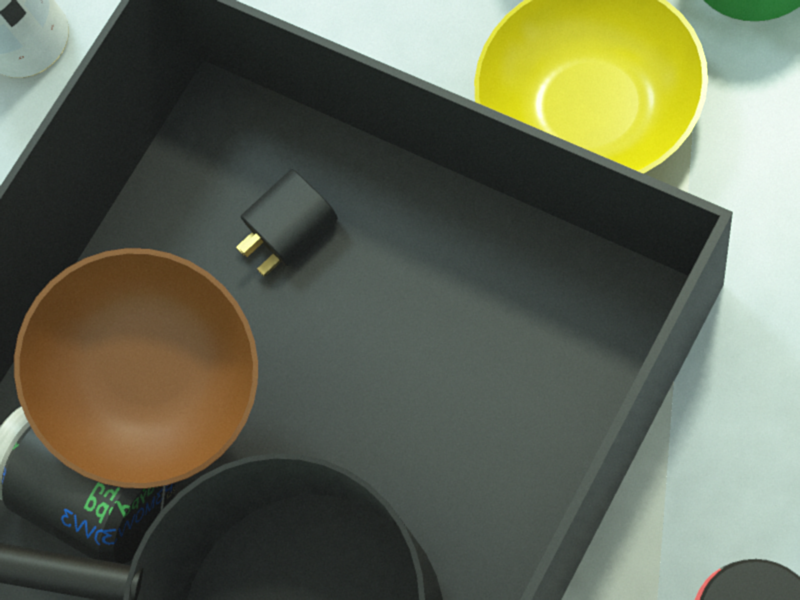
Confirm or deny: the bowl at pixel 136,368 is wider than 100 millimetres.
Yes
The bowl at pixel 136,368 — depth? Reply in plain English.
Roughly 862 millimetres from the viewpoint.
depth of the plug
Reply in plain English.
919 millimetres.
